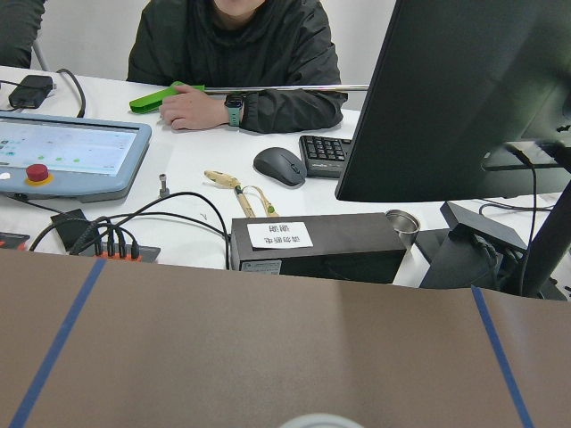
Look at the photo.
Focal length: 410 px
- How far into the scene is pixel <414, 346>, counting from the camera?
[A] 391 mm
[B] 241 mm
[C] 148 mm
- [A] 391 mm
- Quick check: how far is pixel <138, 238> from pixel <488, 407>?
[A] 187 mm
[B] 299 mm
[C] 117 mm
[D] 477 mm
- [D] 477 mm
- For this image, determine the depth of pixel <53, 188>.
[A] 609 mm
[B] 1156 mm
[C] 321 mm
- [A] 609 mm
- In this image, is pixel <488, 407> over 530 mm away from the camera?
[A] No
[B] Yes
- [A] No
